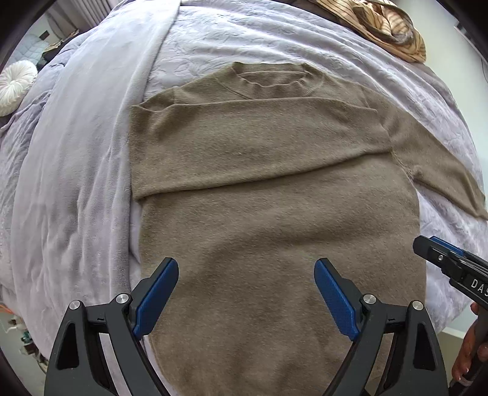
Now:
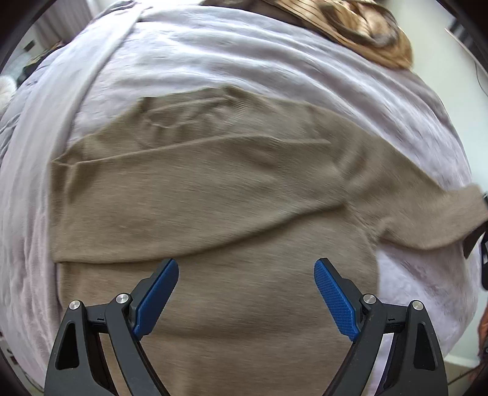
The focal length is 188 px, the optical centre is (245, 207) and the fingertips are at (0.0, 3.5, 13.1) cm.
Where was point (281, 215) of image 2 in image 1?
[357, 151]
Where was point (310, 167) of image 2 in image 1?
[368, 125]
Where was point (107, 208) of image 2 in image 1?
[215, 140]
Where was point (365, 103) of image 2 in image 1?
[394, 87]
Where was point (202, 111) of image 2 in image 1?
[290, 78]
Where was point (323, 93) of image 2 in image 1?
[366, 77]
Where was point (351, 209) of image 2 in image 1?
[394, 155]
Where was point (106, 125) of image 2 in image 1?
[196, 80]
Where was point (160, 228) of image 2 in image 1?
[276, 153]
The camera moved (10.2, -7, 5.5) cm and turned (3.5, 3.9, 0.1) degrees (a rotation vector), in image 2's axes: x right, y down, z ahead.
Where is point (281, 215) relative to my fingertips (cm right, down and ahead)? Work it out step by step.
In image 1: (357, 151)
Lens distortion: too large to triangulate
Depth ≈ 17.4 cm
Right of the camera = (x - centre x) × depth / focal length = (281 - 245) × 17.4 / 188 = 3.3 cm
Down from the camera = (y - centre y) × depth / focal length = (215 - 207) × 17.4 / 188 = 0.7 cm
Offset = (right, down, depth) - fingertips = (3.3, 0.7, 17.4) - (0.0, 3.5, 13.1) = (3.3, -2.8, 4.3) cm
Between the fingers? no
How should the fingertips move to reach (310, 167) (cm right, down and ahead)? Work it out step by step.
In image 1: (368, 125)
Lens distortion: too large to triangulate
Depth ≈ 18.8 cm
Right of the camera ≈ 6.9 cm
Down from the camera ≈ -4.1 cm
Offset = (right, down, depth) - fingertips = (6.9, -4.1, 18.8) - (0.0, 3.5, 13.1) = (6.9, -7.6, 5.7) cm
Between the fingers? no
